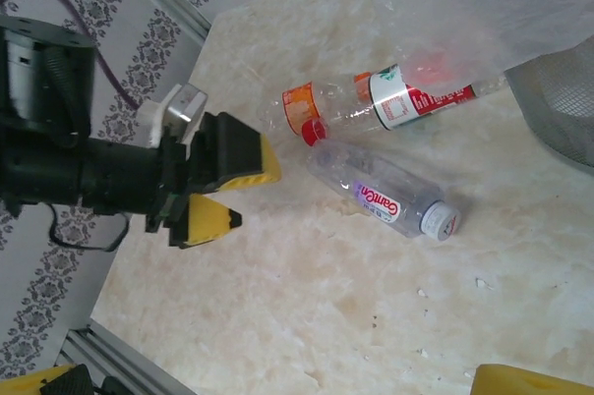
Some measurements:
(1) Hand placement for shoving the bottle at 407,201 away from the gripper: left or right side of it, from the camera's view?
Solution: left
(2) From the camera's view, which side of the orange label at 300,106 should I push, right or left, to slide it toward the bottle at 407,201?
Solution: left
(3) Suppose a detector swapped the horizontal pixel positions of the white cap at 440,221 and the orange label at 300,106, with x growing rightward. Would the x-value it gives the white cap at 440,221 be too small or too large?
Solution: too small
(4) After a quarter turn clockwise of the image, which of the orange label at 300,106 or the bottle at 407,201 lies closer to the right edge?
Solution: the orange label
